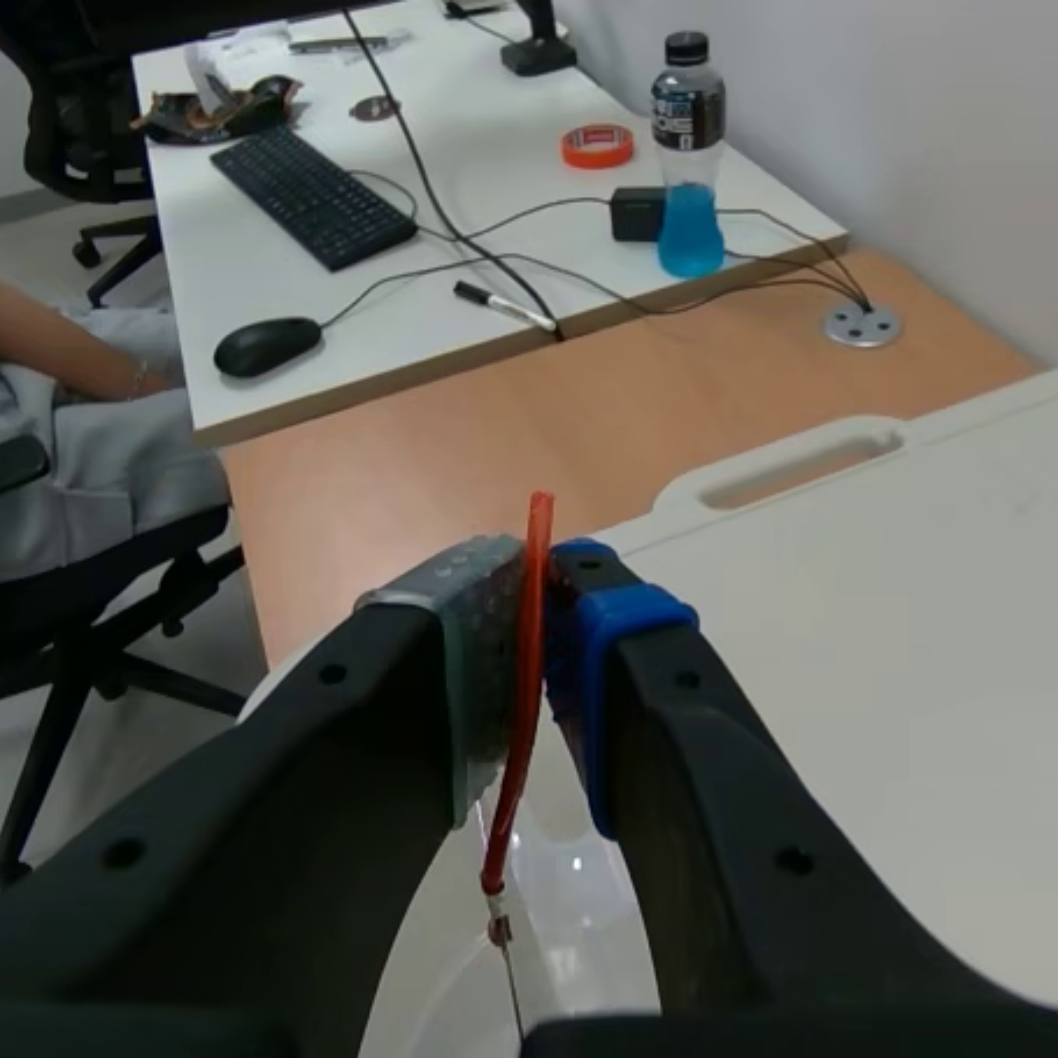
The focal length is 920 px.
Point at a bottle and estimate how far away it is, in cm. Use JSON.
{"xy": [687, 91], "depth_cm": 80.2}
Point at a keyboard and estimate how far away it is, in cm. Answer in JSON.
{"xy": [303, 191], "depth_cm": 109.4}
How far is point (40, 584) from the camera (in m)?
0.990
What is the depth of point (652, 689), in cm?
8.9
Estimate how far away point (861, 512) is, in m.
0.402
